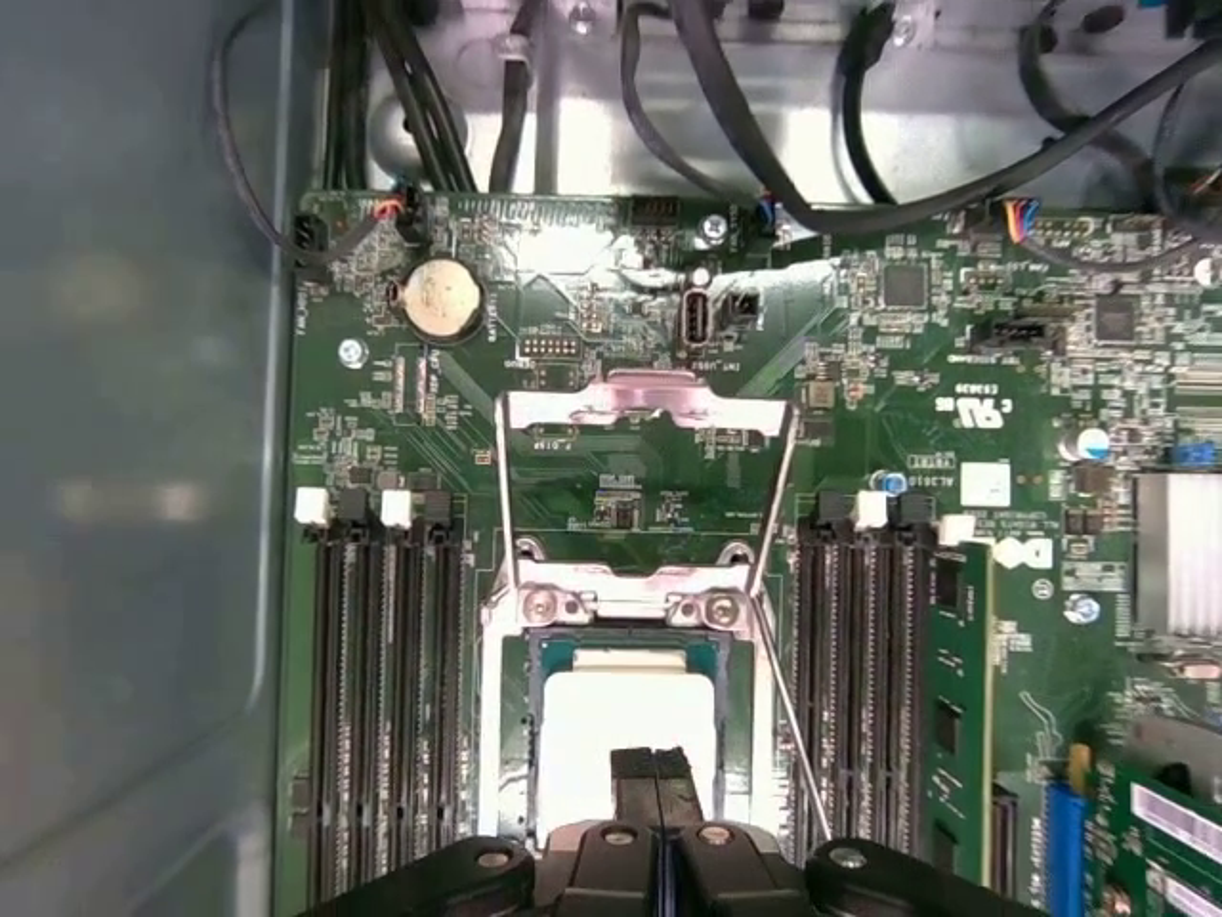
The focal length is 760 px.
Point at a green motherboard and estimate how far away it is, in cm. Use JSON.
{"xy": [951, 698], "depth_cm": 18.0}
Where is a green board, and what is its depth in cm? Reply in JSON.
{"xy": [867, 335], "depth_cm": 20.2}
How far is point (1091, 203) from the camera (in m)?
0.217
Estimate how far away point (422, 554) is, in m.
0.194
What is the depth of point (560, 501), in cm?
19.9
